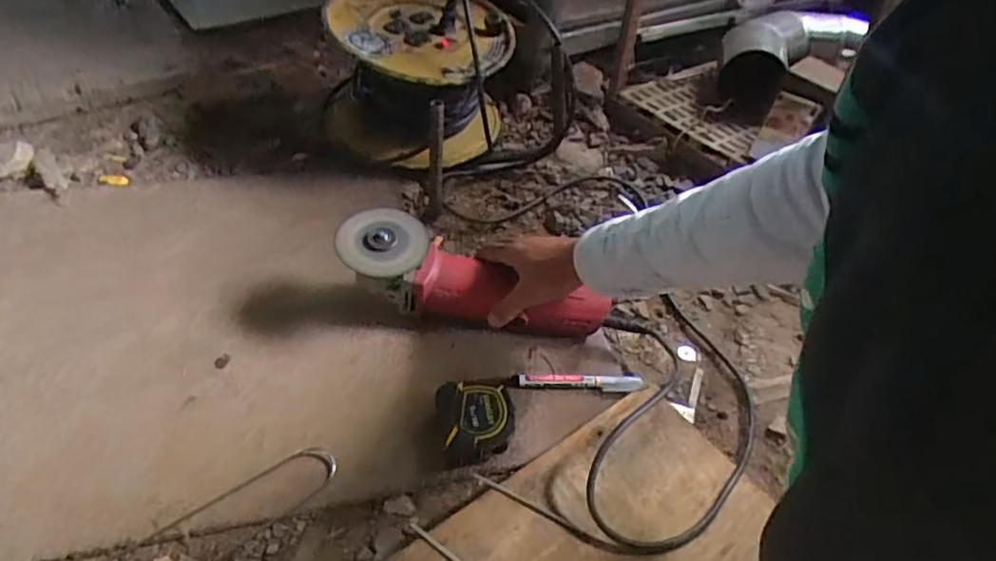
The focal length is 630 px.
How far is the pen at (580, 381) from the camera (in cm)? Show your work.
Edge pixels: (516, 381), (643, 384)
Actual span across the view: about 13.2 cm
Apparent span = sqrt((643 - 516)^2 + (384 - 381)^2) = 127 px
Distance = focal length * actual span / apparent span = 630 * 13.2 / 127 = 65.5 cm
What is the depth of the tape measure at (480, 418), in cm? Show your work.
Edge pixels: (475, 381), (475, 464)
Actual span across the view: about 7.8 cm
Apparent span = 464 - 381 = 83 px
Distance = focal length * actual span / apparent span = 630 * 7.8 / 83 = 59.2 cm
